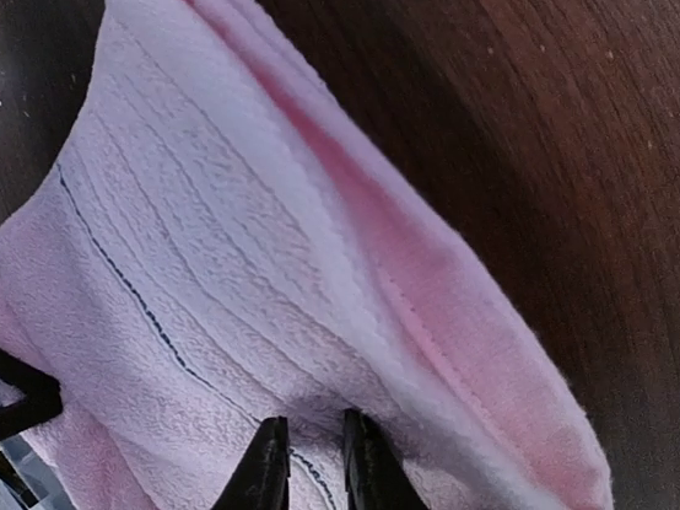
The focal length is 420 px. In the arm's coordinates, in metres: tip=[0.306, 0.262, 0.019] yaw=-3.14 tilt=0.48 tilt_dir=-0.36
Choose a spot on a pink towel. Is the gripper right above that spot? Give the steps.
Pink towel: at (220, 264)
Going straight down, the gripper lands at: (321, 431)
Offset right in the picture ~ -0.025 m
Offset up in the picture ~ 0.041 m
Picture right, in the arm's axes = (cos(yaw), sin(yaw)) = (cos(-3.14), sin(-3.14)) = (-1.000, -0.002)
Picture up, in the arm's axes = (-sin(yaw), cos(yaw)) = (0.002, -1.000)
Move = offset right * picture right + offset up * picture up = -0.025 * (-1.000, -0.002) + 0.041 * (0.002, -1.000) = (0.025, -0.041) m
Goal = tip + move = (0.306, 0.262) + (0.025, -0.041) = (0.331, 0.221) m
Length of the move = sqrt(0.025**2 + (-0.041)**2) = 0.048 m
Lined up (within 0.02 m)? 0.048 >= 0.02, so no
